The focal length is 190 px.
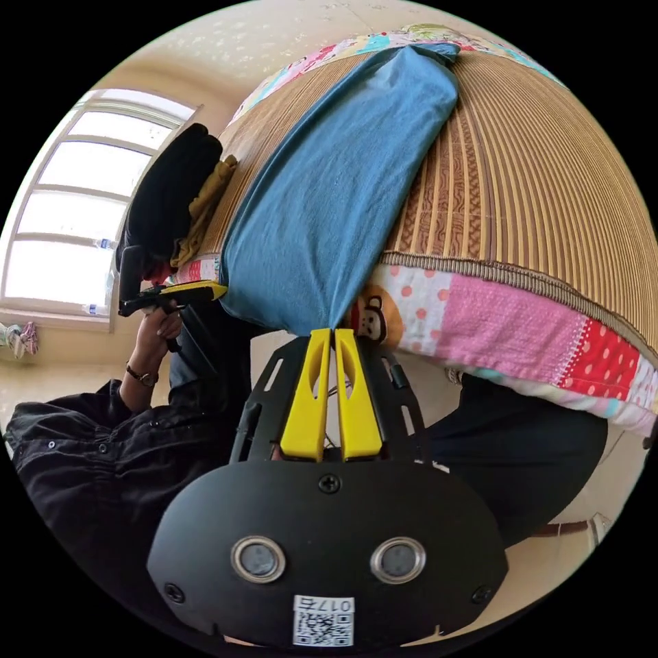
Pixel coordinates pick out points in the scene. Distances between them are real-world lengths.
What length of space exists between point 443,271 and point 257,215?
25.5 cm

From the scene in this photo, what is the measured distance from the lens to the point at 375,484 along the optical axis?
4.3cm

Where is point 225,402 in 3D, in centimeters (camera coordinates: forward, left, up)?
(36.6, 22.5, -14.4)

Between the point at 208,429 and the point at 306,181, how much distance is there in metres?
0.40

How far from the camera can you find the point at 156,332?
0.24 m

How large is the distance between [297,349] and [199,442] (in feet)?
0.91

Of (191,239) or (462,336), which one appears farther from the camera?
(191,239)

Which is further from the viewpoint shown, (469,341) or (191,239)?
(191,239)

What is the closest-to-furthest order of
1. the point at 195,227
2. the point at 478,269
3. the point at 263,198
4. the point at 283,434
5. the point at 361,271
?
1. the point at 283,434
2. the point at 478,269
3. the point at 361,271
4. the point at 263,198
5. the point at 195,227

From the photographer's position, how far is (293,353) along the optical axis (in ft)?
0.33

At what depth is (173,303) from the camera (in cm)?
23.4

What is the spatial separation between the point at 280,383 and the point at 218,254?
0.34 metres

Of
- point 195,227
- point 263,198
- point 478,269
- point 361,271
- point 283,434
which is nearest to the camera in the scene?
point 283,434

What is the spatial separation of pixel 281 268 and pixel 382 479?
210 millimetres

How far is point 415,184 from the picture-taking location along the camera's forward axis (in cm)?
13.6

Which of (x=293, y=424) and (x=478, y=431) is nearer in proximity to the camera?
(x=293, y=424)

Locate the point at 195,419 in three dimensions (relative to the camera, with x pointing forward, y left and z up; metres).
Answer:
(0.274, 0.240, -0.148)

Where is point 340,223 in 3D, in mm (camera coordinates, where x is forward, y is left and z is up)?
(166, -11, 109)

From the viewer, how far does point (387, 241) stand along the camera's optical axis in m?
0.15

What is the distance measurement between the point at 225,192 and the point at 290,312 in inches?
16.71

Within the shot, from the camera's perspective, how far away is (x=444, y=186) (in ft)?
0.40

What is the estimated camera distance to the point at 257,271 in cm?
22.7

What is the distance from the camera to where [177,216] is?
1.055 feet
